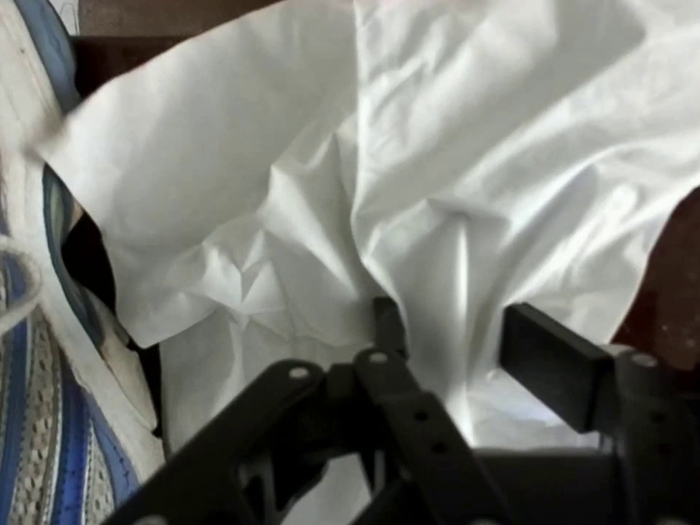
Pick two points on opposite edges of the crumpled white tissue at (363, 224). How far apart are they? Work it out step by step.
Physical size ~ 17.0 cm
Edge pixels: (99, 227), (666, 221)
Apparent size = sqrt((666 - 99)**2 + (227 - 221)**2) = 567 px
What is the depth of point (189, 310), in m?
0.173
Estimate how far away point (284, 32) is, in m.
0.154
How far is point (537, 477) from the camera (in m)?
0.090
